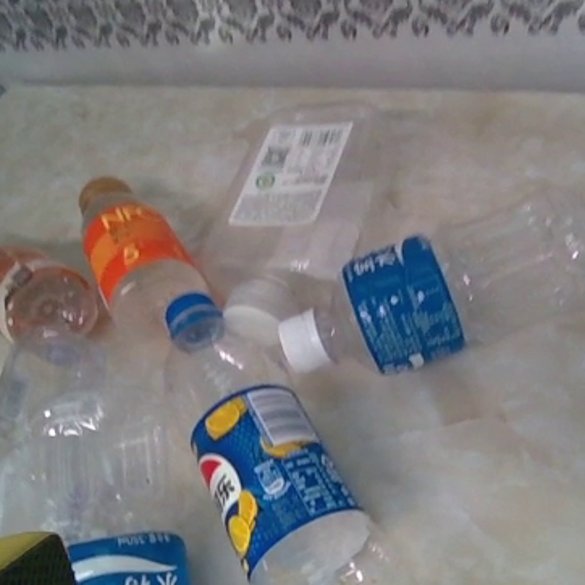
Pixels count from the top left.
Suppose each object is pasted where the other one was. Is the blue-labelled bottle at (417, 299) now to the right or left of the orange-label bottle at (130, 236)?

left

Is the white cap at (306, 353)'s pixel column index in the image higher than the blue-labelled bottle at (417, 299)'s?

no

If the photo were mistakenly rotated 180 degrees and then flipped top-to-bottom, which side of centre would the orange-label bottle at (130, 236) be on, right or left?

right

